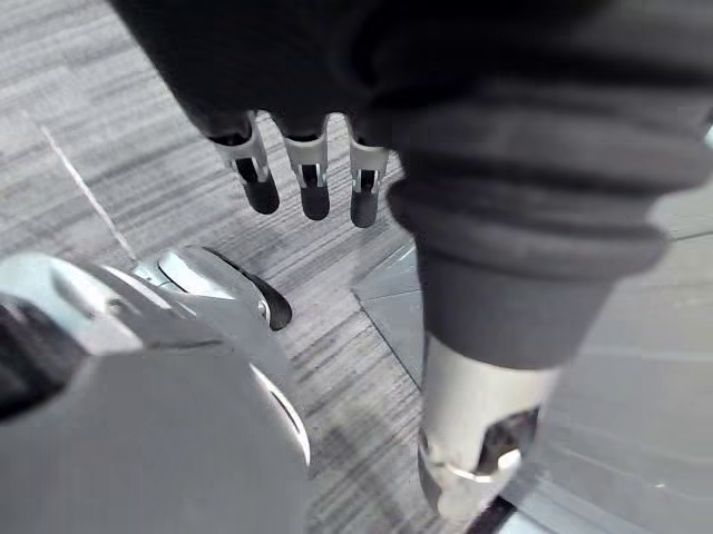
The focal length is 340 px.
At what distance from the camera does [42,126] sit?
0.487 m

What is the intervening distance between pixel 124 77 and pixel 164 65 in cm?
62.4

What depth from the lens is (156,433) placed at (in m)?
0.119

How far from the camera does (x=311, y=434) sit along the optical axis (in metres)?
0.569

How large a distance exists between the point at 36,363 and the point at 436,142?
14.0 centimetres

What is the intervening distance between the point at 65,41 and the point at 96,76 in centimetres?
6.8

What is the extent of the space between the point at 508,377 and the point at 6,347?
0.496 ft

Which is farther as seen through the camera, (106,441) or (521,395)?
(106,441)

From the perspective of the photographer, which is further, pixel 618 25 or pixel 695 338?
pixel 695 338

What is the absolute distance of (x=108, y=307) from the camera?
135 millimetres

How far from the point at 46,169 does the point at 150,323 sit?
530 millimetres

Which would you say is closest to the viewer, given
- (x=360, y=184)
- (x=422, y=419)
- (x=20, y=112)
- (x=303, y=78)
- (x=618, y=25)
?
(x=618, y=25)

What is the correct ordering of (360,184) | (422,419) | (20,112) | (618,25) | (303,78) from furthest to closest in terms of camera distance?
(20,112)
(360,184)
(422,419)
(303,78)
(618,25)

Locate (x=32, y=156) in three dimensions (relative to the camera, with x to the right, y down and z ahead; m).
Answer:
(-0.476, -0.176, 0.479)

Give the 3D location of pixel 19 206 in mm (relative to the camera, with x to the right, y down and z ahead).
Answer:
(-484, -101, 468)

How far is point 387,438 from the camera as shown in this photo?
612 millimetres

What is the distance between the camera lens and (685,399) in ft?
0.737

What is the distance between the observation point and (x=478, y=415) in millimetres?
79

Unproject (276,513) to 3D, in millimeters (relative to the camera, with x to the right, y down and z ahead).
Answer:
(-41, 109, 156)

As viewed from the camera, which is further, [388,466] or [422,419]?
[388,466]

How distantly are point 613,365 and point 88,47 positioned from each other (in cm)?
79.6

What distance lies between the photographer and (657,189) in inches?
2.07

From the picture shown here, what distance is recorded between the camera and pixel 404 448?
622 mm
